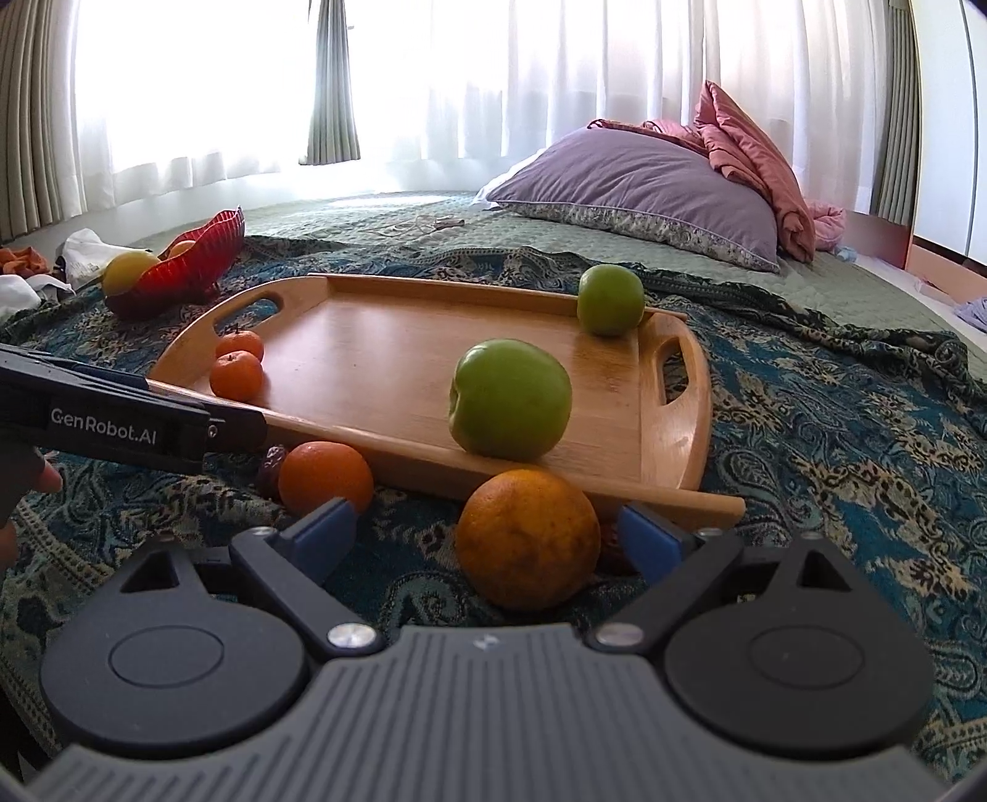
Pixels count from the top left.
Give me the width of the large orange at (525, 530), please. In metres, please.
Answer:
0.049
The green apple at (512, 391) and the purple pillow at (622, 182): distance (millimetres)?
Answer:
850
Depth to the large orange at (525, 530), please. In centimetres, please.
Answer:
14.2
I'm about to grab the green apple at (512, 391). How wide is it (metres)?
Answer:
0.052
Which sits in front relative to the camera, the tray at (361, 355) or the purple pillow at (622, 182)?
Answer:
tray
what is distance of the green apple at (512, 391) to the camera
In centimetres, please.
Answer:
18.7
